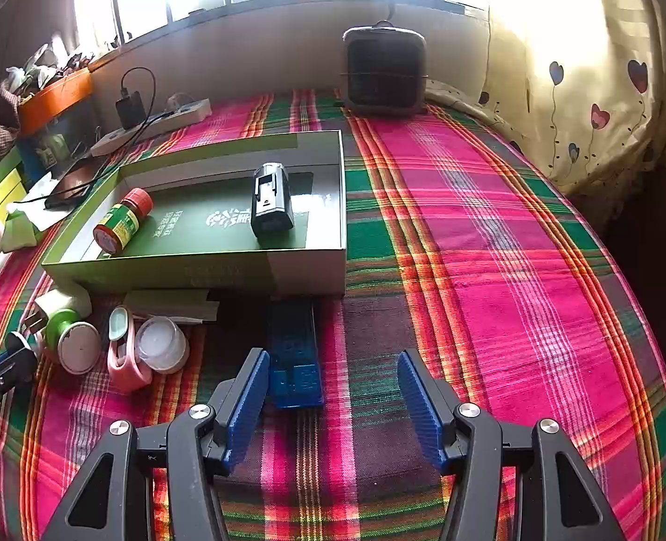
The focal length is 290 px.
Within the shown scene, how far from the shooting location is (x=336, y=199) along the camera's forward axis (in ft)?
0.706

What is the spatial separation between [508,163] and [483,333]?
0.245 m

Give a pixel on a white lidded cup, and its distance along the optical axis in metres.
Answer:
(161,343), 0.122 metres

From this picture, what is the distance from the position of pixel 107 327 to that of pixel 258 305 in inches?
4.36

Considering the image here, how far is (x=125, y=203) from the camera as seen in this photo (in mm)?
188

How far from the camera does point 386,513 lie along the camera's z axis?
0.278 feet

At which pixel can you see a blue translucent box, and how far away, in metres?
(294,361), 0.128 metres

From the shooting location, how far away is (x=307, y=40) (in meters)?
0.423

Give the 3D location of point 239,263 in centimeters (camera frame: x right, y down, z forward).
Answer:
(-4.7, -0.4, 13.9)

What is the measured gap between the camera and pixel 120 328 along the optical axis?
0.121 meters

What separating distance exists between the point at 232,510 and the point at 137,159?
44.1 cm

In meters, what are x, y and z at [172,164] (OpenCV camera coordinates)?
(-0.159, -0.107, 0.240)

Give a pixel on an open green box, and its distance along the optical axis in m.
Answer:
(193, 273), 0.145 m

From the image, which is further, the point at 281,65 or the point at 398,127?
the point at 281,65

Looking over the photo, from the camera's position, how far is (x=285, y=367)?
126 mm

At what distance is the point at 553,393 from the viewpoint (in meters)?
0.110

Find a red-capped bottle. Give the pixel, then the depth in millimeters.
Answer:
[121,221], 178 millimeters

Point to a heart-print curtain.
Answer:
(604,109)

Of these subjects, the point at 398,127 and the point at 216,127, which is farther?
the point at 216,127

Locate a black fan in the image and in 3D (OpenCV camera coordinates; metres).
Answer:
(385, 70), at (0.068, -0.265, 0.307)

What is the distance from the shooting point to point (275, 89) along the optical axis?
0.494m

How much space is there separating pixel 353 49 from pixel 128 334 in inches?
15.44

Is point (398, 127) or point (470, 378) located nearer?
point (470, 378)
